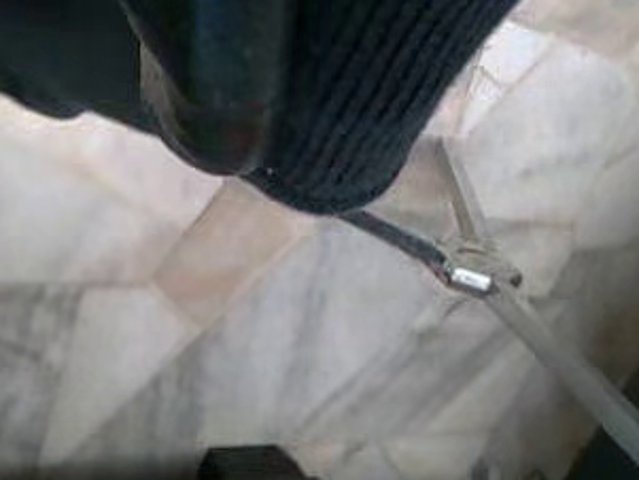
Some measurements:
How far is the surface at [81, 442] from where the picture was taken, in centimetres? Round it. That's 104 centimeters.
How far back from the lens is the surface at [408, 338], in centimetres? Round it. 125 centimeters from the camera.
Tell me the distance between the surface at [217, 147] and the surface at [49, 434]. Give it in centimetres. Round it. Approximately 100 centimeters.
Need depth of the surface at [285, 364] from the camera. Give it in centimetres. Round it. Its depth is about 114 centimeters.
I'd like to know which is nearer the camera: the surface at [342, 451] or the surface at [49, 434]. Closer: the surface at [49, 434]
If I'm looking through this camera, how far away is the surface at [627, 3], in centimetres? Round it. Somewhere near 110 centimeters.
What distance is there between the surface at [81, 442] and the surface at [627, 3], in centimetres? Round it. Somewhere around 88 centimeters.
